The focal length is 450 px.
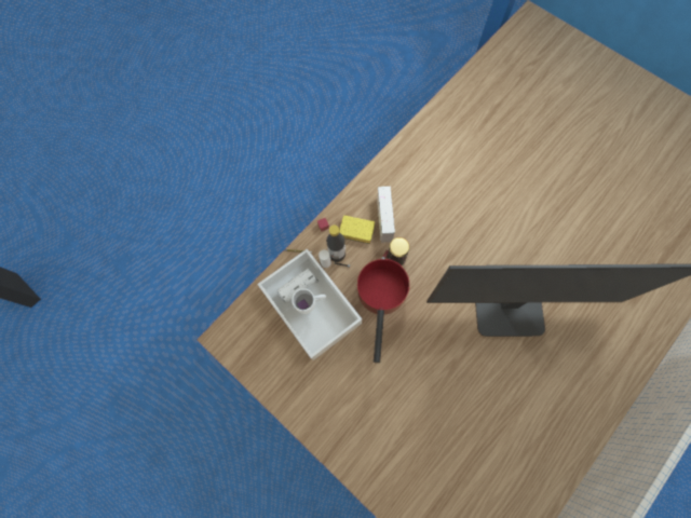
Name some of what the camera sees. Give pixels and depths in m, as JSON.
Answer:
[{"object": "sponge", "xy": [356, 229], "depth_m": 1.571}, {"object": "can", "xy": [398, 250], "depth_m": 1.451}, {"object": "monitor", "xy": [544, 290], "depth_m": 1.222}, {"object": "pot", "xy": [383, 292], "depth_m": 1.530}]

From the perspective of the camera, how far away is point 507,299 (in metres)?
1.321

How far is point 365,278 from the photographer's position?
154.7 cm

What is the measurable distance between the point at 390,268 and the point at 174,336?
141.5 centimetres

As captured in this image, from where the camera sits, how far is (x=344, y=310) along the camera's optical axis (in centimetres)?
151.5

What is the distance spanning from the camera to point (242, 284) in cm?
247.1

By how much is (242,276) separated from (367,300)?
1158 mm

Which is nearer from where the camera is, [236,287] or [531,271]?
[531,271]

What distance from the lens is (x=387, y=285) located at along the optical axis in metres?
1.538

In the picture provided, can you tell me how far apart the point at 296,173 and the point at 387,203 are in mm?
1261

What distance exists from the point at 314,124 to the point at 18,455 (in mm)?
2365

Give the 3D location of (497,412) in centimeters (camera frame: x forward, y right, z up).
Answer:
(140.5, 47.4, -48.1)

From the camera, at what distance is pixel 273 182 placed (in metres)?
2.660

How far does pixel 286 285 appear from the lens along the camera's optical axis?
58.93 inches

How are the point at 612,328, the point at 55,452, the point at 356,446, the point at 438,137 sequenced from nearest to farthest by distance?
the point at 356,446, the point at 612,328, the point at 438,137, the point at 55,452

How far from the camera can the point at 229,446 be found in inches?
87.17

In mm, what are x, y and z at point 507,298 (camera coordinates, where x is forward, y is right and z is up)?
(1308, 473, -115)

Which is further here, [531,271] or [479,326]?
[479,326]
